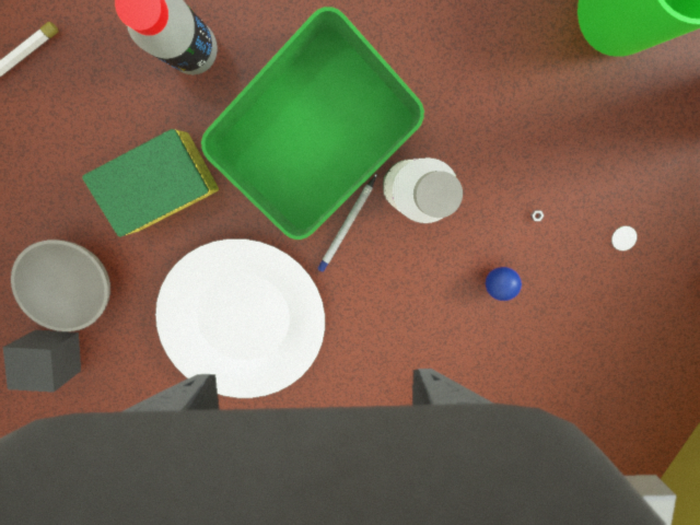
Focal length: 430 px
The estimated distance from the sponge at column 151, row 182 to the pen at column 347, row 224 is 18 cm.
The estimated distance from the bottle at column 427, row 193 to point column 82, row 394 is 42 cm.
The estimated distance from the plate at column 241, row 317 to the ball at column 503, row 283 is 26 cm.
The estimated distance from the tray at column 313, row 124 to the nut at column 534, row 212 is 23 cm.
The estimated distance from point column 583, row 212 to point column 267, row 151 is 31 cm.
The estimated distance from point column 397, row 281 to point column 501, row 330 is 12 cm.
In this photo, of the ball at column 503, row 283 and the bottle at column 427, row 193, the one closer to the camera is the bottle.
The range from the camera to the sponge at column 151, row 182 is 37 cm.
